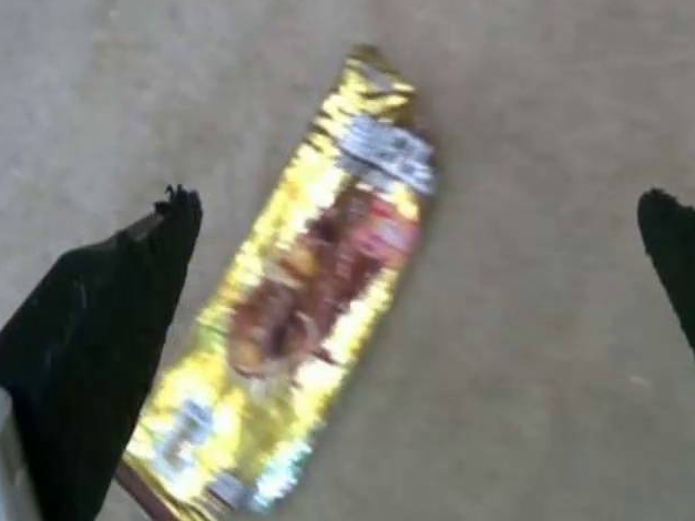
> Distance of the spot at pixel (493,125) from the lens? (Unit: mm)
253
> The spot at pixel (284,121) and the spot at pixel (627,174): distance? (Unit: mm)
174
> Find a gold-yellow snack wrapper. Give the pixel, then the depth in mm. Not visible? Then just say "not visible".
(300,288), 262 millimetres
